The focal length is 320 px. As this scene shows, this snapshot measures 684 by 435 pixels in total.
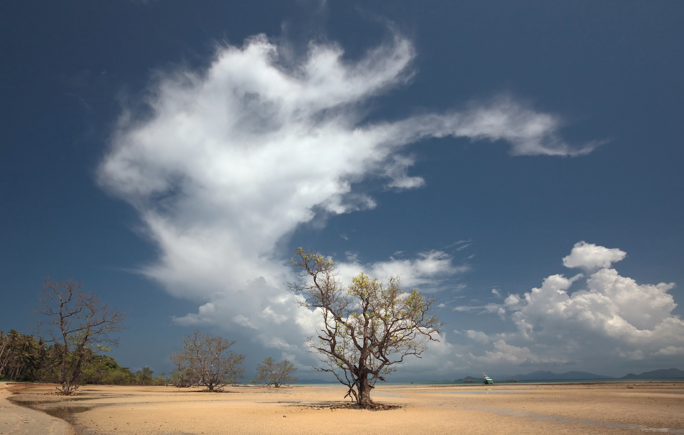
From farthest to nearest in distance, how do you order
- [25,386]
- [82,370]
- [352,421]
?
[25,386] → [82,370] → [352,421]

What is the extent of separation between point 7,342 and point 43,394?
169 ft

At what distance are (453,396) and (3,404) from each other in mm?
49775

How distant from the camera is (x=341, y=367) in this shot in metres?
25.2

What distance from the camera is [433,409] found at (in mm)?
26031

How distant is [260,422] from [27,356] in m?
89.1

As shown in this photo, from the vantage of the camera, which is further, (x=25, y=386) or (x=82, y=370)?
(x=25, y=386)

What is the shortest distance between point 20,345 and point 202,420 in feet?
285

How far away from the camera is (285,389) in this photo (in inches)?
3049

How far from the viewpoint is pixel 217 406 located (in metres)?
29.2

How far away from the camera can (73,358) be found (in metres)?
43.3

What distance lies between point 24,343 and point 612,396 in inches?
4395

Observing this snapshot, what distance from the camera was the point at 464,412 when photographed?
77.4 feet

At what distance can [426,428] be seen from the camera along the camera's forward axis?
16.2 m

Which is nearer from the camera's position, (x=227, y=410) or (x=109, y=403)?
(x=227, y=410)

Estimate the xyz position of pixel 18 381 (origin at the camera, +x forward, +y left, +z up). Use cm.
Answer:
(7425, 7428, -3761)

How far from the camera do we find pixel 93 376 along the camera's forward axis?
76250 mm

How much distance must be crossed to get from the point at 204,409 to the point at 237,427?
1141 cm

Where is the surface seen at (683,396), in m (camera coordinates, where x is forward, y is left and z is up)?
(32.53, -34.43, -17.98)

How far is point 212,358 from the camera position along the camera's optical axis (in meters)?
55.5

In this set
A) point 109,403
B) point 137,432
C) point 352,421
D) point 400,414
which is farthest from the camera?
point 109,403

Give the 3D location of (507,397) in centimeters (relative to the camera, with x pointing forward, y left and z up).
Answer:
(3934, -2019, -2197)

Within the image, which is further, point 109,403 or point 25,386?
point 25,386
